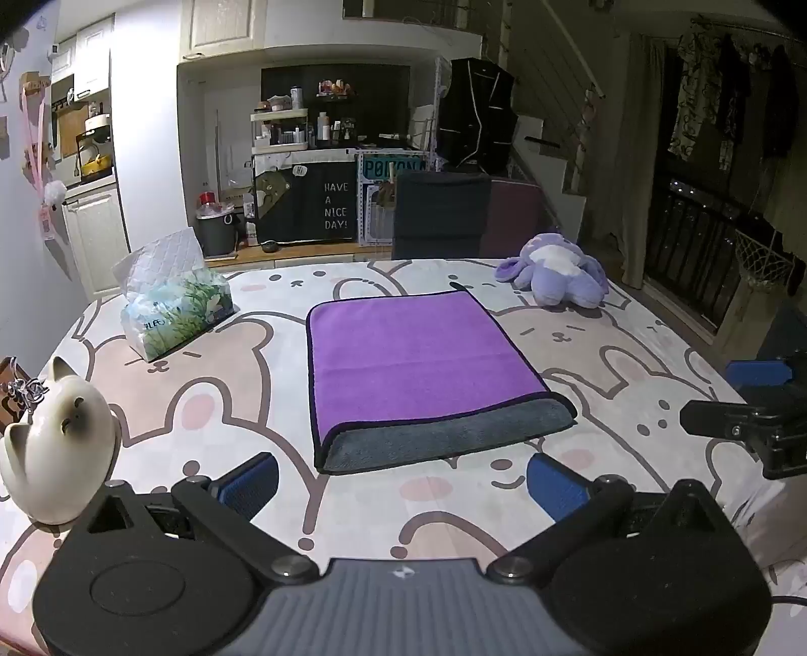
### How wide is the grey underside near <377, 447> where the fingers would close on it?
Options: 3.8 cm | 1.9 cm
3.8 cm

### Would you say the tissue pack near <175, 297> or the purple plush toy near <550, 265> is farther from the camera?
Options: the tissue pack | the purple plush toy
the purple plush toy

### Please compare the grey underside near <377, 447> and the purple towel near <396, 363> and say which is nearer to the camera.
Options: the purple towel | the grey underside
the grey underside

